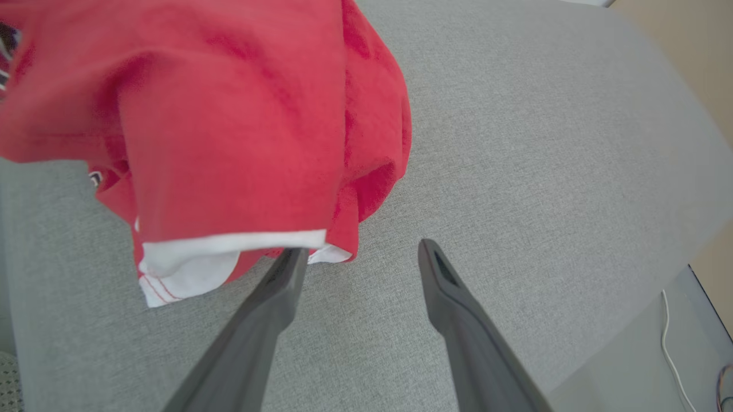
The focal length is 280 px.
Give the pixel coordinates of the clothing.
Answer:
(228, 142)

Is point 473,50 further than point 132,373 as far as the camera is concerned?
Yes

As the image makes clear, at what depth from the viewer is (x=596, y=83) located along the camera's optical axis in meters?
0.31

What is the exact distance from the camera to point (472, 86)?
0.26 meters

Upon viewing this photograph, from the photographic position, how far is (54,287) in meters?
0.16

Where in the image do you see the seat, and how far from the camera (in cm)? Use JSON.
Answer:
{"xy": [544, 172], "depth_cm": 24.3}

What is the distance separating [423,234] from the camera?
0.20 m

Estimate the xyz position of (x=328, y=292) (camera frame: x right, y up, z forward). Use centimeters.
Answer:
(-2.3, -4.0, 17.5)

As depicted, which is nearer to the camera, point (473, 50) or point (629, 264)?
point (629, 264)

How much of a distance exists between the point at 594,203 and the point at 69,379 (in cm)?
39.6

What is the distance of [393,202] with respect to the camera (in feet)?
0.66

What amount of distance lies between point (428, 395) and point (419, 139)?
0.18 meters

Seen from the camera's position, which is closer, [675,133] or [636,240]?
[636,240]

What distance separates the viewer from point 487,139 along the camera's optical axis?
23.9 cm

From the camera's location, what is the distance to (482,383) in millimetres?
61

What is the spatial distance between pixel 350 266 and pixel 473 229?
9.7 cm

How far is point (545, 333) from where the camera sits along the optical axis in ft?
0.65

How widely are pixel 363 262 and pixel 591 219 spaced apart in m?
0.21

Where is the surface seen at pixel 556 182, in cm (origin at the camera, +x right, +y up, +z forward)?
(16.8, 4.0, 24.2)
